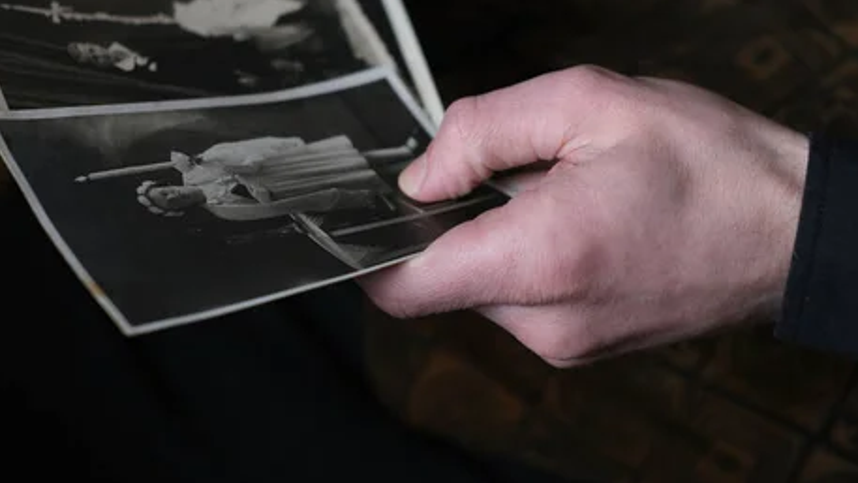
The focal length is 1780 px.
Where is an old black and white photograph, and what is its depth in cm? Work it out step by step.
Location: (229, 194)
Edges: (30, 202), (504, 194)
Size in the image = sqrt((504 - 30)^2 + (202 - 194)^2) = 474 px
True size ≈ 12.5 cm
Distance from the camera = focal length * true size / size in the image = 1780 * 12.5 / 474 = 46.9 cm
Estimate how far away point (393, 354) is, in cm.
59.0
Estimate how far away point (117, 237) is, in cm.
44.2
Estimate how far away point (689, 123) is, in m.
0.46
